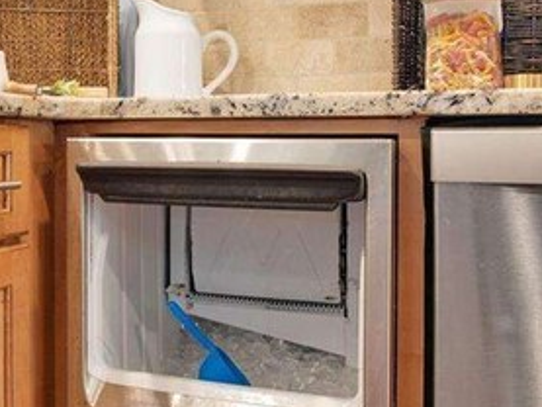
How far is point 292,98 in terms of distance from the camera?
105 centimetres

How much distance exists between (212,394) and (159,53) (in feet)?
2.46

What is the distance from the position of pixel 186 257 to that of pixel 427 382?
2.12 feet

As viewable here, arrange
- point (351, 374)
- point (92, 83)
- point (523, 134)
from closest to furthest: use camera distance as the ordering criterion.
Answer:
1. point (523, 134)
2. point (351, 374)
3. point (92, 83)

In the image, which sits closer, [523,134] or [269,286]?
[523,134]

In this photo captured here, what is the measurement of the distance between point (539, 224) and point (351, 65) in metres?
0.78

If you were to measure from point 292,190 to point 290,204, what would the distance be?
21mm

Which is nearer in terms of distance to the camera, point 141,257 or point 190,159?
point 190,159

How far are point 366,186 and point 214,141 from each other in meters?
0.24

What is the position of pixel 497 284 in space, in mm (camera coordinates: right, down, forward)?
(304, 108, 1000)

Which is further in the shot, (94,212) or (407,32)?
(407,32)

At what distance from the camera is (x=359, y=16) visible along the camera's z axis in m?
1.64

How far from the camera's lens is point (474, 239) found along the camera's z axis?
1003mm

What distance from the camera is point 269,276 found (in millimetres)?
1525

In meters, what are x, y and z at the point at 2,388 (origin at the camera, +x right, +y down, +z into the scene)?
(-0.43, 0.30, 1.07)

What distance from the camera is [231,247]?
5.03 feet

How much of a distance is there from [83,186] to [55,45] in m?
0.65

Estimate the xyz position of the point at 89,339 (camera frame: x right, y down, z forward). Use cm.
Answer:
(-32, 24, 117)

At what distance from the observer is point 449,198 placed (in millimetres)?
1012

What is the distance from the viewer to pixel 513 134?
980mm

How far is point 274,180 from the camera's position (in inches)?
41.4

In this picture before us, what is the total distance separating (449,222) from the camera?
101 centimetres

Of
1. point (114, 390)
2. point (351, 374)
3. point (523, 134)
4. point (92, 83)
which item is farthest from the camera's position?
point (92, 83)
